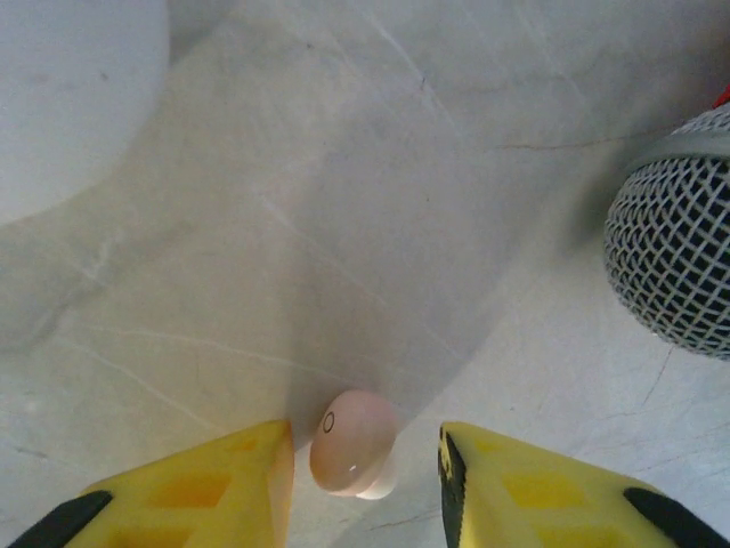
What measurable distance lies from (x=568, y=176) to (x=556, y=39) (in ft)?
0.094

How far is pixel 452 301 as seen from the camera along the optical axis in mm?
99

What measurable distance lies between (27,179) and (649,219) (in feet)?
0.339

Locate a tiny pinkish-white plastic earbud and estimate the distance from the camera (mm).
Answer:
[354, 443], 86 mm

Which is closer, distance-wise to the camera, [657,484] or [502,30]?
[502,30]

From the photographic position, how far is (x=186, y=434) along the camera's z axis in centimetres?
8.4

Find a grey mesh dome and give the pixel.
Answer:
(673, 257)

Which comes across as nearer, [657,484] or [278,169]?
[278,169]

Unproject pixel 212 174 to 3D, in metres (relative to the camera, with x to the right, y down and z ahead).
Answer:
(-0.023, -0.016, 0.070)

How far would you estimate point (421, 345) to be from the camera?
10.0 centimetres

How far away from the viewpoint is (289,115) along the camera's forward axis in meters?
0.072

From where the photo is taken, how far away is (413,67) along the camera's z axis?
0.077 meters

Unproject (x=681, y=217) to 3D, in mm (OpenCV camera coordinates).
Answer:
(57, -10, 78)

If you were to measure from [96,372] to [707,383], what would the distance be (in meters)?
0.191

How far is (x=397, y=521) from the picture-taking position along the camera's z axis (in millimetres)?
118

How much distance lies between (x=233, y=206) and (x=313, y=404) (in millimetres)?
45

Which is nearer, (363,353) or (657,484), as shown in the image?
(363,353)

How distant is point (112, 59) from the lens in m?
0.060

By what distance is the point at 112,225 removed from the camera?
0.221ft
